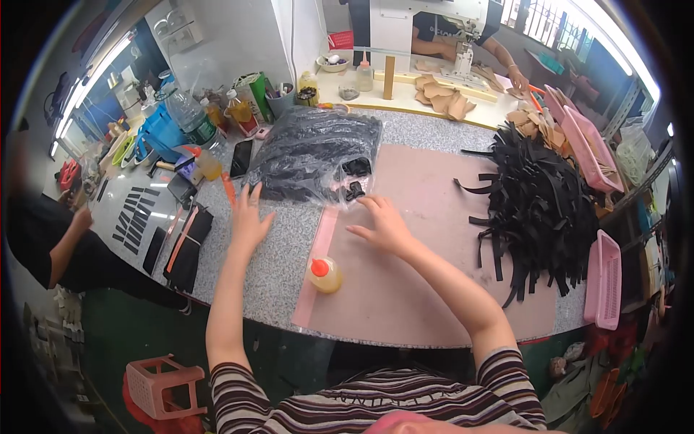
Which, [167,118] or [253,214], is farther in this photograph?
[167,118]

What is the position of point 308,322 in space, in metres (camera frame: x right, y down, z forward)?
(-0.078, 0.216, 0.432)

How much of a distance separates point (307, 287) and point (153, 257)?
0.565 metres

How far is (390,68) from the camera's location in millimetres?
578

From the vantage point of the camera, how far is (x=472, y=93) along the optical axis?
0.675 m

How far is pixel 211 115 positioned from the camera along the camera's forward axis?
60.6 centimetres

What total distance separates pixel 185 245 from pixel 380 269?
0.498m

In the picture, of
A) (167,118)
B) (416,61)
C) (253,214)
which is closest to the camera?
(253,214)

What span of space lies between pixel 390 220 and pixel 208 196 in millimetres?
541

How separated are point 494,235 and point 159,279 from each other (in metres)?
0.960

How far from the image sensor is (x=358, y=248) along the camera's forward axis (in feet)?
1.619

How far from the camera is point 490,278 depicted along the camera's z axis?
441mm

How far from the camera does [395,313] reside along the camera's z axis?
43.2 cm

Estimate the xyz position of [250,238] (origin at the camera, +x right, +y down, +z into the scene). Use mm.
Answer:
(-196, 36, 429)

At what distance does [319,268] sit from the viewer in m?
0.370

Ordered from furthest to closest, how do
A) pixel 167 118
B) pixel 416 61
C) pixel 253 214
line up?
1. pixel 416 61
2. pixel 167 118
3. pixel 253 214

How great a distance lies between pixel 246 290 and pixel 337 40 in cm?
152.5

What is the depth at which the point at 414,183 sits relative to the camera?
56.0 cm

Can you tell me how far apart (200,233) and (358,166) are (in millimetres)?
463

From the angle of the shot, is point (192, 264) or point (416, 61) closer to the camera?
point (192, 264)

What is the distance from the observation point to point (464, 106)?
0.646 metres

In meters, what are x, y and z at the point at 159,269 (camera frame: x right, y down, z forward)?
(-0.581, 0.153, 0.501)
